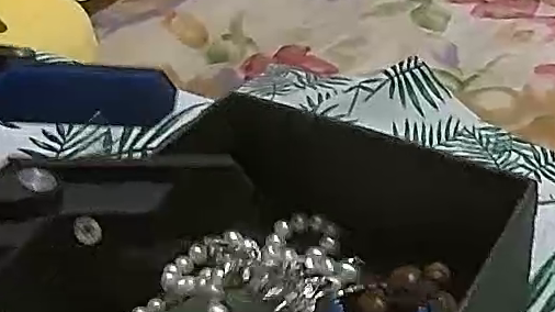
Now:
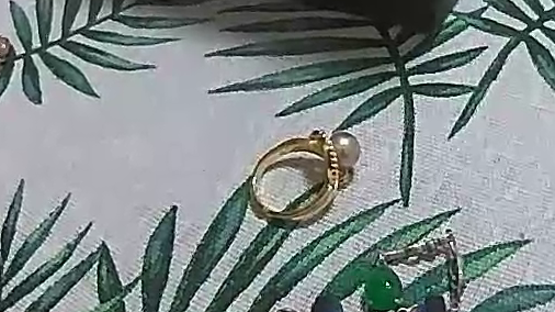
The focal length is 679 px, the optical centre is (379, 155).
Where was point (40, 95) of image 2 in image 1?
out of view
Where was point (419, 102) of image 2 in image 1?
out of view
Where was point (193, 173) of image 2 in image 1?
out of view
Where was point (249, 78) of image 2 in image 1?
out of view
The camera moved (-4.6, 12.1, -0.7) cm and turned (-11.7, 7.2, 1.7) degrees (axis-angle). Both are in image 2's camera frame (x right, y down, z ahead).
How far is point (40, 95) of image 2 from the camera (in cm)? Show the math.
Match in image 1: out of view, so can't triangulate
Depth ≈ 17.7 cm
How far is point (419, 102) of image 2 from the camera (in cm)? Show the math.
Match in image 1: out of view, so can't triangulate
Depth ≈ 17.0 cm
